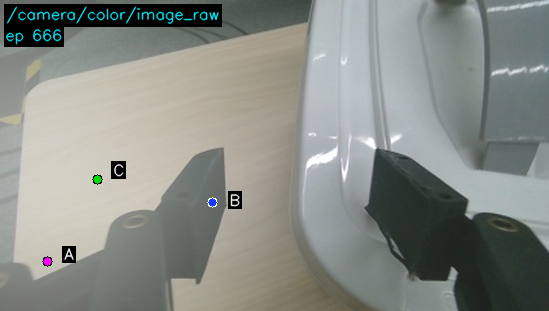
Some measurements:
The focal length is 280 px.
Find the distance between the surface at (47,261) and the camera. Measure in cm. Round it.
approx. 22 centimeters

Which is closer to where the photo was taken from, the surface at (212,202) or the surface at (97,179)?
the surface at (212,202)

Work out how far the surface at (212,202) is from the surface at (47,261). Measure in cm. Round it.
approx. 21 centimeters

